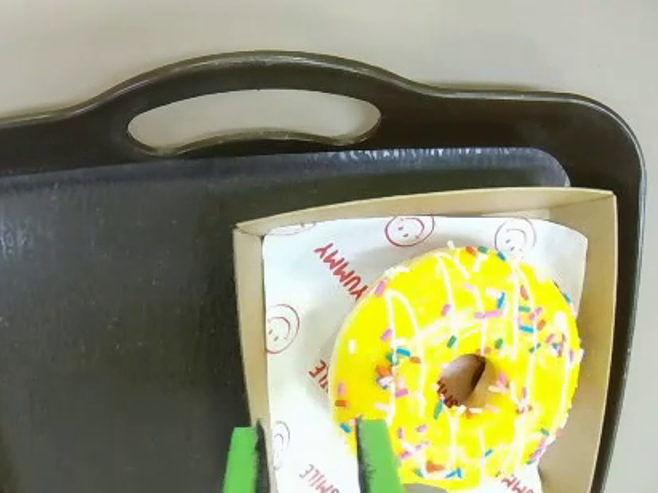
estimated depth of the surface at (274, 405): 8.2 inches
the yellow-iced donut located at (402, 368) depth (from camera): 7.2 inches
the surface at (524, 455) depth value: 7.8 inches
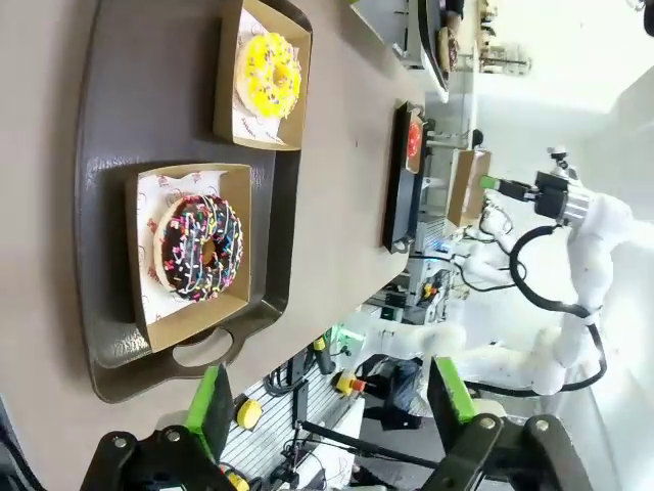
estimated depth of the dark donut located at (199, 246): 11.5 inches
the surface at (384, 130) depth (from camera): 31.2 inches
the surface at (412, 272) depth value: 102.4 inches
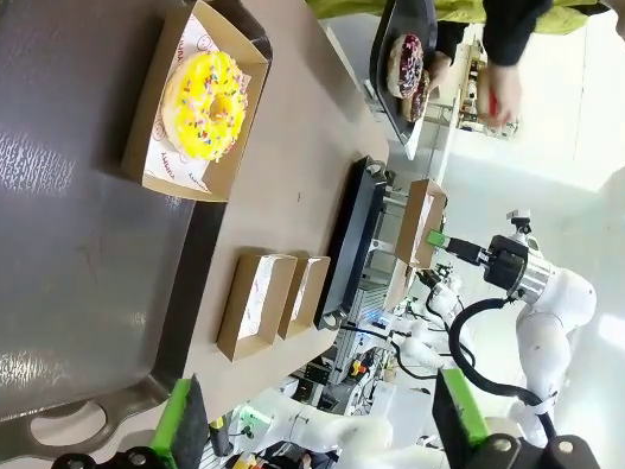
estimated depth of the yellow donut located at (209, 102): 12.7 inches
the surface at (288, 356) depth (from camera): 32.7 inches
the surface at (568, 109) depth value: 166.3 inches
